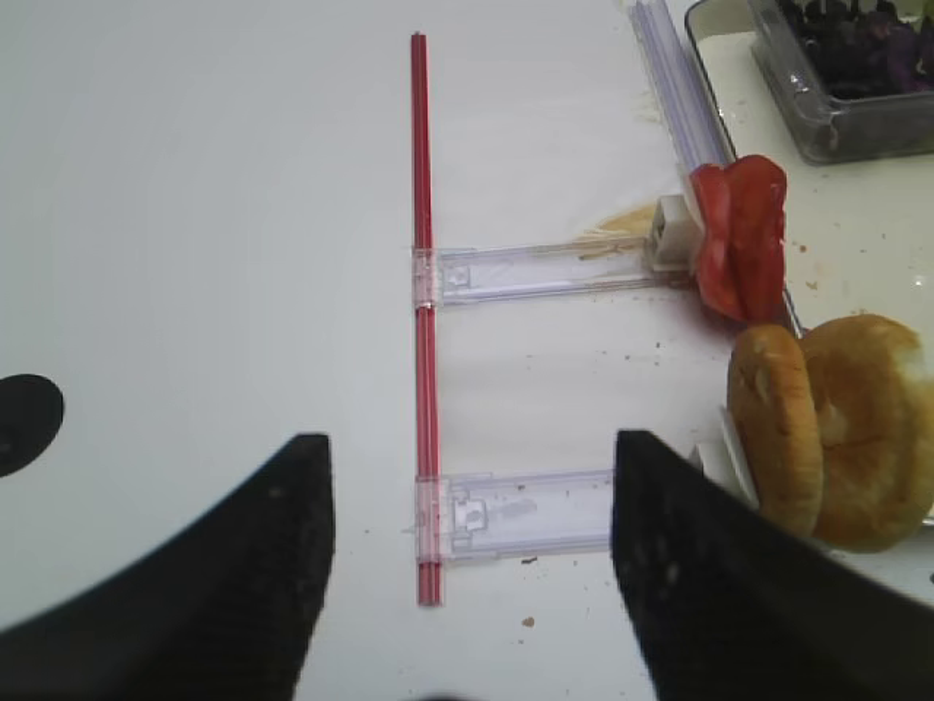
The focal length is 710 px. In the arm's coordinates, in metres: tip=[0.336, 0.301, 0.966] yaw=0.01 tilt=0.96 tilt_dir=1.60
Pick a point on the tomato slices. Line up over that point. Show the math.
Tomato slices: pixel (740, 238)
Spot straight below the gripper: (486, 669)
Error right in the picture ~ 0.130 m
Error up in the picture ~ 0.182 m
Picture right, in the arm's axes = (cos(yaw), sin(yaw)) = (cos(0.01), sin(0.01)) = (1.000, 0.010)
Picture up, in the arm's axes = (-sin(yaw), cos(yaw)) = (-0.010, 1.000)
Move = error right * picture right + error up * picture up = 0.130 * (1.000, 0.010) + 0.182 * (-0.010, 1.000) = (0.128, 0.183) m
New position = tip + move = (0.336, 0.301) + (0.128, 0.183) = (0.464, 0.484) m
Distance to move = sqrt(0.128**2 + 0.183**2) = 0.223 m
Already lined up (within 0.02 m)? 0.223 >= 0.02, so no
